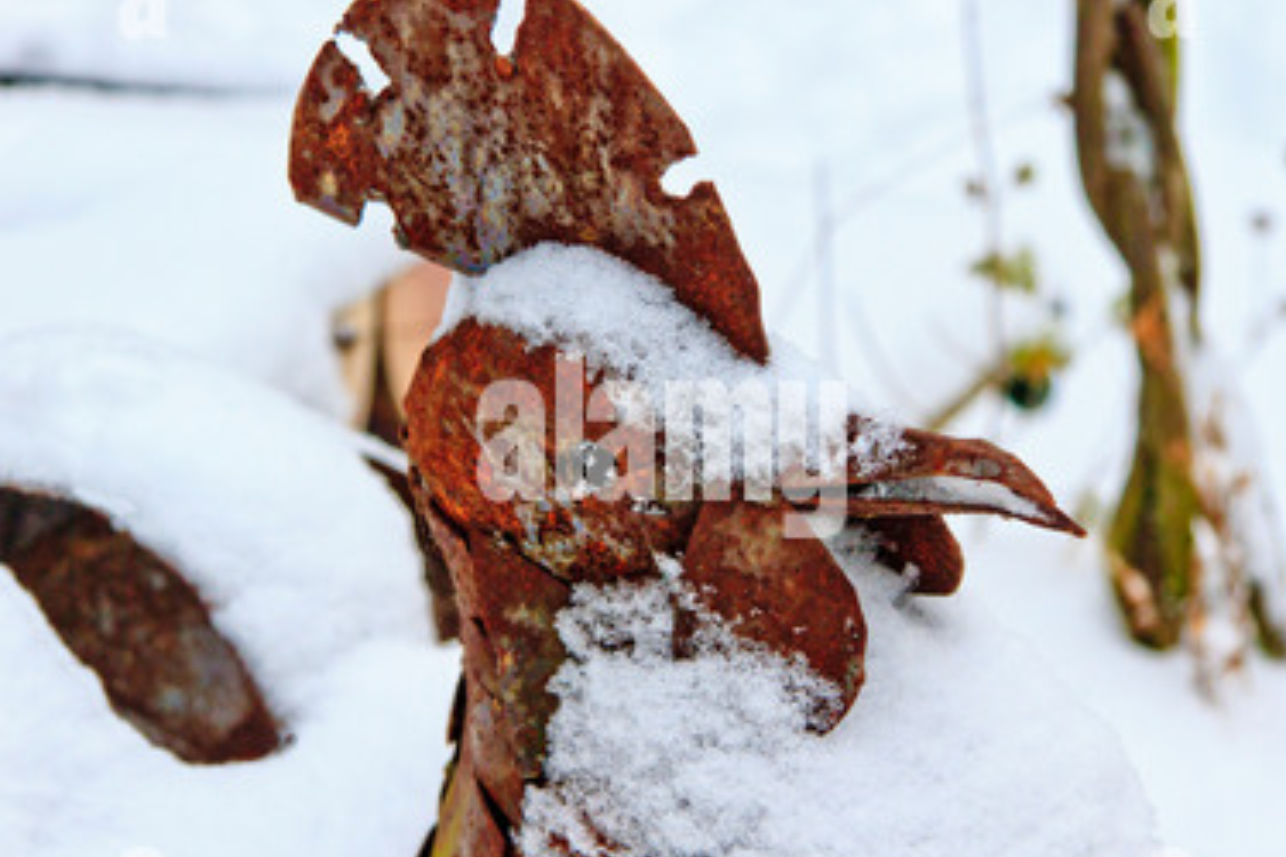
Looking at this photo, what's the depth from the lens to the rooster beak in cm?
47.0 cm

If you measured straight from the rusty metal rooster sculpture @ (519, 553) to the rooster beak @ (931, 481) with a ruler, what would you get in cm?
10.6 cm

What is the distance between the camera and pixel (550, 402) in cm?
46.7 cm

